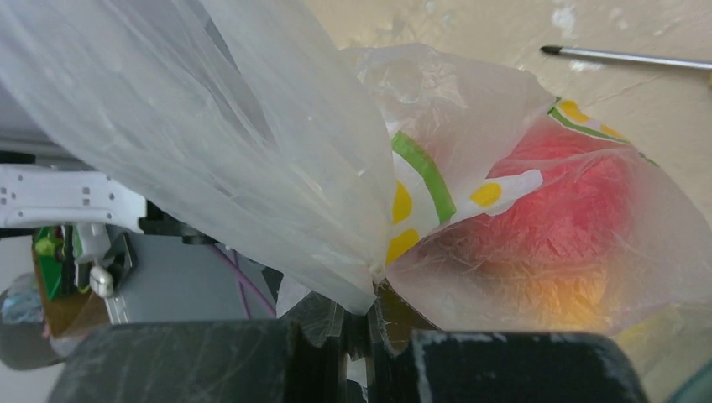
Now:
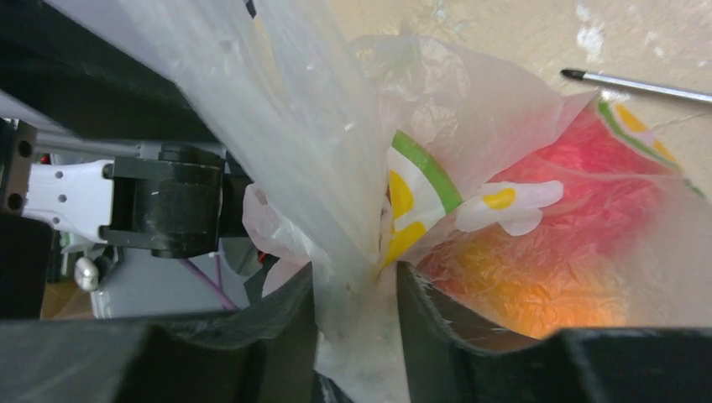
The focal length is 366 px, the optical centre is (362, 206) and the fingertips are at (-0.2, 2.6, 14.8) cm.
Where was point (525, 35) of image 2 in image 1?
[507, 19]
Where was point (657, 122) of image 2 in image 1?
[626, 85]
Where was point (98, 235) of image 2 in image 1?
[138, 225]
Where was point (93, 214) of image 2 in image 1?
[133, 208]
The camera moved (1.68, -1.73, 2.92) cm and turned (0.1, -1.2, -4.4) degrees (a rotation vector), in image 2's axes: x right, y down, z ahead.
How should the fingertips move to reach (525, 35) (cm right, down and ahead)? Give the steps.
Same point in image 1: (507, 19)
Lens distortion: small
Corrected for the turn = (507, 19) rotated by (-0.1, 1.2, 4.4) degrees = (530, 30)
Disparity in x = 530 − 525 = 5 px, too small to triangulate
Depth ≈ 24.5 cm
Right of the camera ≈ 11.0 cm
Down from the camera ≈ -11.6 cm
From the fingertips = (right, down, depth) − fingertips = (11.0, -11.6, 24.5) − (-0.2, 2.6, 14.8) = (11.2, -14.2, 9.7) cm
Between the fingers? no
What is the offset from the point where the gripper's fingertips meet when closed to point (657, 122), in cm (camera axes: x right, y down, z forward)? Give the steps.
Same point in image 1: (626, 85)
Lens distortion: small
Corrected for the turn = (626, 85) rotated by (-0.1, 1.2, 4.4) degrees = (646, 105)
Disparity in y = 105 − 122 = -17 px
Pixels from centre = 105 − 206 = -101 px
Depth = (focal length × move down − pixels from centre × move ahead) ÷ disparity = (366 × (-1.73) − (-101) × 2.92) ÷ (-17) = (-633.18 − (-294.92)) ÷ (-17) = -338.26 ÷ (-17) = 19.9 cm
Right of the camera ≈ 16.3 cm
Down from the camera ≈ -4.7 cm
From the fingertips = (right, down, depth) − fingertips = (16.3, -4.7, 19.9) − (-0.2, 2.6, 14.8) = (16.5, -7.3, 5.1) cm
Between the fingers? no
